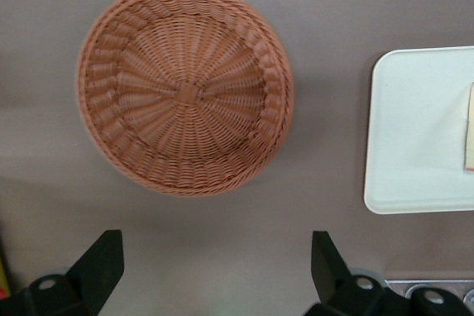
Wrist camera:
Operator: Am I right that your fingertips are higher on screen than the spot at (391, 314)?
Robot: Yes.
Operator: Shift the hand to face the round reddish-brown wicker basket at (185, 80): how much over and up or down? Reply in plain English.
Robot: Just 2.8 inches to the left and 3.0 inches up.
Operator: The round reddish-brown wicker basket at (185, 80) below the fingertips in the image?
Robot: No.
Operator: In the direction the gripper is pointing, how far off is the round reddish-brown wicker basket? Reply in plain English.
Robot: About 12.6 inches along the axis.
